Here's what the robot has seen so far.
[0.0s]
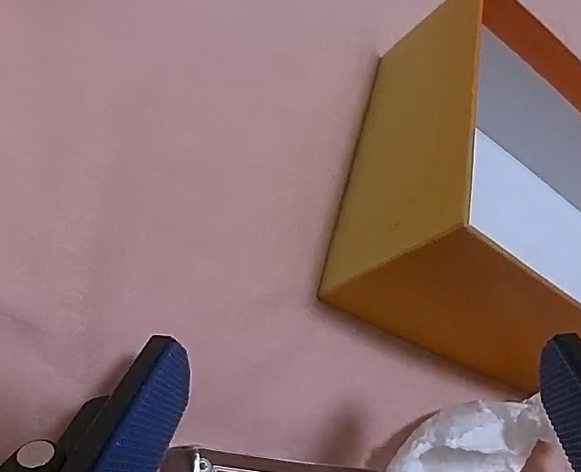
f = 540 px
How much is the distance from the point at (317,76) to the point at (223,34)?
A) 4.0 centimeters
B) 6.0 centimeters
A)
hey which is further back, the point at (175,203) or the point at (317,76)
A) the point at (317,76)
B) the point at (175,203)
A)
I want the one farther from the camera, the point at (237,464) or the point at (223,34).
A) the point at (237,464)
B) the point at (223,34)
B)
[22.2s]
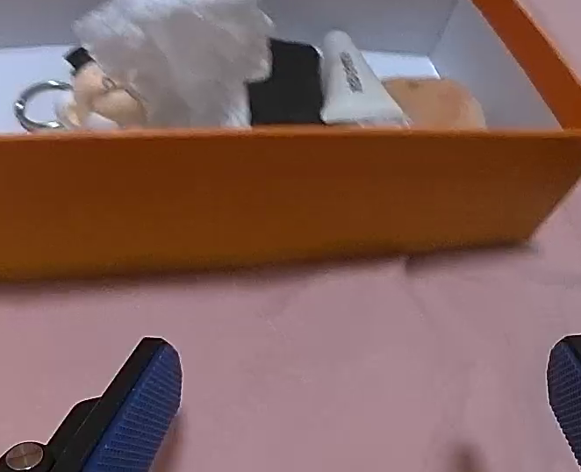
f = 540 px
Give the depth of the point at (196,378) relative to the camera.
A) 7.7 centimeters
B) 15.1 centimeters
B)
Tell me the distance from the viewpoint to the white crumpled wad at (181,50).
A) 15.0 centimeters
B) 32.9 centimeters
A)
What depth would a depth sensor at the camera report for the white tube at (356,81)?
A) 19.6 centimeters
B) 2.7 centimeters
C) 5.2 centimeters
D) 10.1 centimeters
A)
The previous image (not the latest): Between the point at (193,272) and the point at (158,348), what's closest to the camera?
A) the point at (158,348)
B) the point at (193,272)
A)
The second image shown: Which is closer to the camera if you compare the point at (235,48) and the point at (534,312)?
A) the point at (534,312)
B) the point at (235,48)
B)
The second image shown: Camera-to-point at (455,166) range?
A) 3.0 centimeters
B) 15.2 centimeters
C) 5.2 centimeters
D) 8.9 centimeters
B)
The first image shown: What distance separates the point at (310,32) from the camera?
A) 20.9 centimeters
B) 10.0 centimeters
A)
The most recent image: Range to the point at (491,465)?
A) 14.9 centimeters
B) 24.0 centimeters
A)
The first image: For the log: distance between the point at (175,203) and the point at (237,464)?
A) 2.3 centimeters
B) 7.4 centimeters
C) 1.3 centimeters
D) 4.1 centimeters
B)
